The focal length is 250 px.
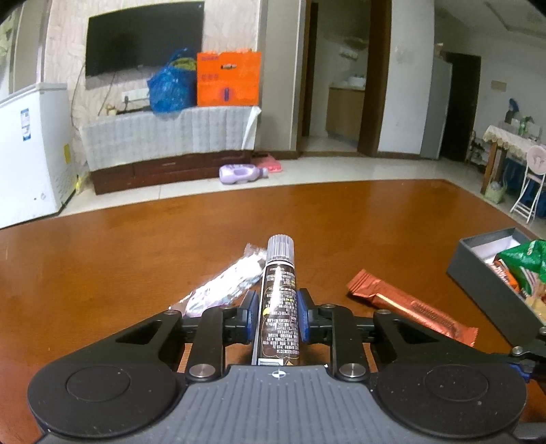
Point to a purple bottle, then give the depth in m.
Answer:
[239, 174], 1.657 m

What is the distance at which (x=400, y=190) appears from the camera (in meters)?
0.455

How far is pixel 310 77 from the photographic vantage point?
3092 millimetres

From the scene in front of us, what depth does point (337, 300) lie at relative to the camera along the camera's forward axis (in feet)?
0.701

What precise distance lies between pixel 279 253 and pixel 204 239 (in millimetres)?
143

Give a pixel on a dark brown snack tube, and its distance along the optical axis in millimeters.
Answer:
[280,301], 131 millimeters

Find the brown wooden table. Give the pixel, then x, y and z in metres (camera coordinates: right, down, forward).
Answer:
(171, 245), at (-0.116, 0.015, 0.261)

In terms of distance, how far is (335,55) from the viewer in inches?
117.82

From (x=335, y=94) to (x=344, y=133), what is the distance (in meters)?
0.609

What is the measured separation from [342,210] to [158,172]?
158.3 centimetres

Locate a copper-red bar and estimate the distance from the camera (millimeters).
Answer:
[413, 307], 183 millimeters

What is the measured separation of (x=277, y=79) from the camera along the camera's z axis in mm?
1883

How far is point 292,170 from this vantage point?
1998 millimetres

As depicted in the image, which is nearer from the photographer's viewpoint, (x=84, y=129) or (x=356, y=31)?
(x=84, y=129)

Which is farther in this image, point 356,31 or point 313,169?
point 356,31

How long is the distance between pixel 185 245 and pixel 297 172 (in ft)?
5.835

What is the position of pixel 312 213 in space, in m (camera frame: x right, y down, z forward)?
(0.046, -0.024, 0.342)

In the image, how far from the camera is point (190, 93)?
1.429 meters

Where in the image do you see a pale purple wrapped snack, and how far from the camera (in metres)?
[225,287], 0.204 metres

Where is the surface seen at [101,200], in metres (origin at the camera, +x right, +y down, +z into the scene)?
(-1.201, -0.216, 1.425)

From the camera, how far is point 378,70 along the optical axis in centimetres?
218.6

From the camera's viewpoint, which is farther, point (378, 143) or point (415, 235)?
point (378, 143)
